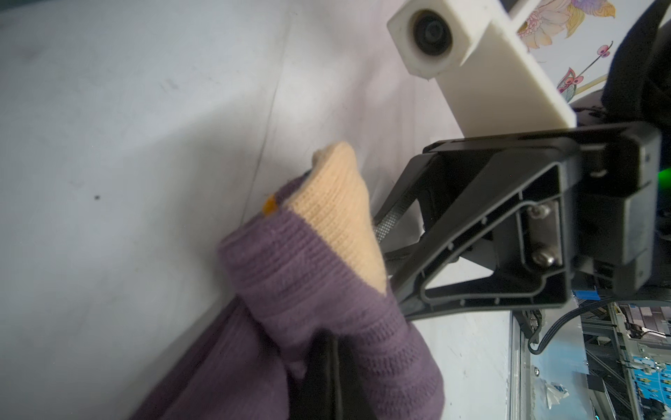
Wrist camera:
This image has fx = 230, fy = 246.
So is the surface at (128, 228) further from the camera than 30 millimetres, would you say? yep
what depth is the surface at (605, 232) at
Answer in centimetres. Roughly 9.6 centimetres.
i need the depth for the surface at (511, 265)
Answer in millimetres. It's 107 millimetres away.
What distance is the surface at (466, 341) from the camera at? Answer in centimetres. That's 20.0 centimetres.
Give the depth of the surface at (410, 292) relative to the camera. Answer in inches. The depth is 3.7 inches.
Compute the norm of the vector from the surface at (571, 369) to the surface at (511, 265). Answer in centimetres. About 61.2 centimetres.
